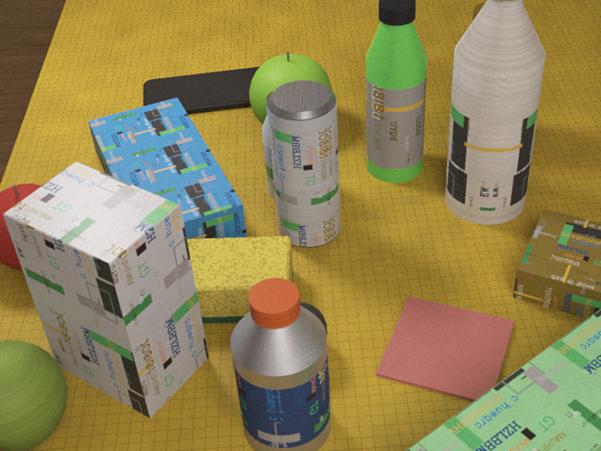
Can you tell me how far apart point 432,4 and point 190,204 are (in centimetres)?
48.2

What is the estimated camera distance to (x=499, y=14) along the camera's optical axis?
2.105 feet

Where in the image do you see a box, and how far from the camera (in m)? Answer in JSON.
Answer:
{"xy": [170, 166], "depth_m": 0.770}

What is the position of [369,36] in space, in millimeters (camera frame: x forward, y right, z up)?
(1005, 79, 216)

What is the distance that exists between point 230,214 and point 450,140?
7.53 inches

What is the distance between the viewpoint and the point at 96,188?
571mm

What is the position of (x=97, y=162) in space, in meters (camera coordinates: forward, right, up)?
(0.845, -0.195, 0.060)

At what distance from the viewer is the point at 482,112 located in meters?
0.675

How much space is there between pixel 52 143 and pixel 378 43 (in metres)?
0.352

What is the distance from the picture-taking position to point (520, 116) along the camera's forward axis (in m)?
0.677

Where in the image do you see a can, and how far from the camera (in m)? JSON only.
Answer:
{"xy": [305, 161], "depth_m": 0.671}

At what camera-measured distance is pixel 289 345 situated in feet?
1.702

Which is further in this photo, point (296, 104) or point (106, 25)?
point (106, 25)

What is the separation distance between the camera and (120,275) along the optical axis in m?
0.526

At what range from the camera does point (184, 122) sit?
2.700ft

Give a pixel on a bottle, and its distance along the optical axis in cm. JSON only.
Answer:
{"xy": [282, 370], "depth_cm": 51.9}

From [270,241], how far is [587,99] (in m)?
0.392

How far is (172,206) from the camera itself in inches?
21.72

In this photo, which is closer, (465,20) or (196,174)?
(196,174)

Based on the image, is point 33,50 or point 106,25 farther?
point 33,50
